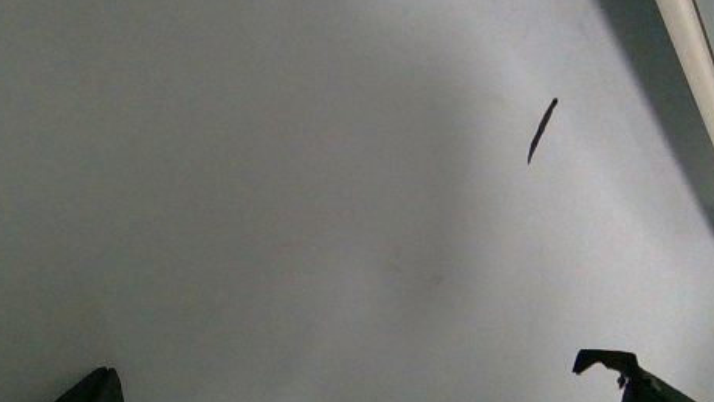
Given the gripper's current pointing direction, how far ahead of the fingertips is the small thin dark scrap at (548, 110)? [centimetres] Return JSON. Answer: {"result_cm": 10.0}
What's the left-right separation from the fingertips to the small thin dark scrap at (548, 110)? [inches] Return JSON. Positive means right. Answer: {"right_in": 2.5}
